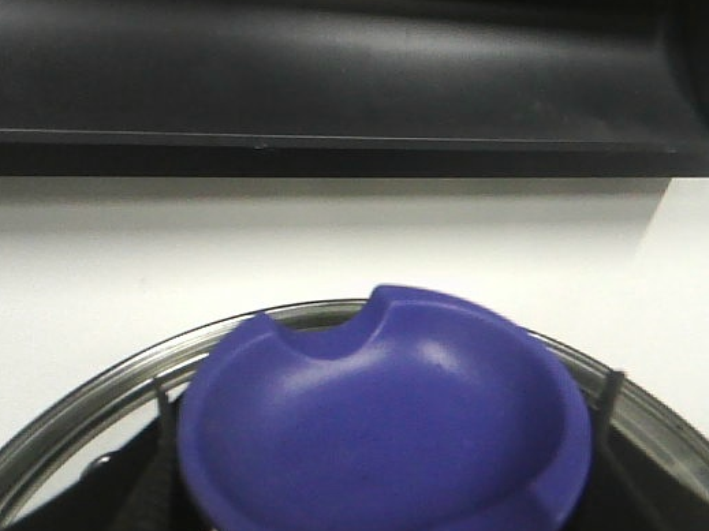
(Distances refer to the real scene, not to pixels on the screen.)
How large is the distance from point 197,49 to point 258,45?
3.3 centimetres

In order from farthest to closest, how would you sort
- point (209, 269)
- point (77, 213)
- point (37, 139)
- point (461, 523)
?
point (209, 269) → point (77, 213) → point (37, 139) → point (461, 523)

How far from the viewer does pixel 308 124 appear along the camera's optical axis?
1.192 feet

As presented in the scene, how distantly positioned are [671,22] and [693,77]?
0.041m

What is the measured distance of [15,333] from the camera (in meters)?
0.406

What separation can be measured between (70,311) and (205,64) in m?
0.170

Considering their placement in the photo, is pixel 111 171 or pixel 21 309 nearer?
pixel 111 171

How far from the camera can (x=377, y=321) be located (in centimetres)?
11.2

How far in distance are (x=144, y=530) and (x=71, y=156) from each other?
11.09 inches

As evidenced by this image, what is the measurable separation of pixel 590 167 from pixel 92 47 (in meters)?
0.290

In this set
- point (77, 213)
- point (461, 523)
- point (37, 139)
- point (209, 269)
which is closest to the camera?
point (461, 523)

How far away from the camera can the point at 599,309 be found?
0.511 m

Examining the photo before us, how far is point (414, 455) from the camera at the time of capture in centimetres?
10.1

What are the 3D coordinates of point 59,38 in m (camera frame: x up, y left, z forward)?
(0.114, 0.148, 0.342)

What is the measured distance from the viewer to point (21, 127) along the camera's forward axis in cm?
32.3

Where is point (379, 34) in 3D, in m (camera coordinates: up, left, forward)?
(0.136, -0.014, 0.388)

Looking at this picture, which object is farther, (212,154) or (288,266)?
(288,266)

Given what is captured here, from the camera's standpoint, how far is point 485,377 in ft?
0.353

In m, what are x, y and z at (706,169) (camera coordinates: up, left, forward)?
(0.063, -0.231, 0.430)

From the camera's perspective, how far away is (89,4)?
1.145 feet

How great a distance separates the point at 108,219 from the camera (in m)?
0.403

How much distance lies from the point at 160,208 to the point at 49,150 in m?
0.094

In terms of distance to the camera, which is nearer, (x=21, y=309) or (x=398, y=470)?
(x=398, y=470)
